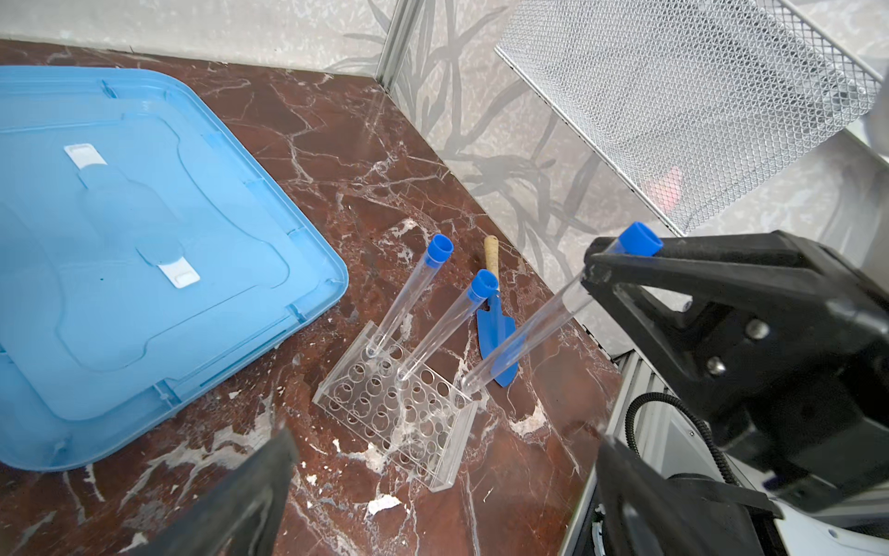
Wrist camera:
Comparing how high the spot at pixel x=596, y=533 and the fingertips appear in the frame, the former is lower.
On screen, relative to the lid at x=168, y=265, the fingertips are lower.
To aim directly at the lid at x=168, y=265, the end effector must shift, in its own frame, down.
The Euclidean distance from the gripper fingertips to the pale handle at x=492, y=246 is 40.0cm.
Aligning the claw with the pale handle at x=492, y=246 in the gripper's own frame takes 8.1cm to the right and 8.6cm down.
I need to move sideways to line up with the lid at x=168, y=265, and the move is 23.3cm to the left.
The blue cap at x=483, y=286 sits 12.6cm from the gripper's fingertips.
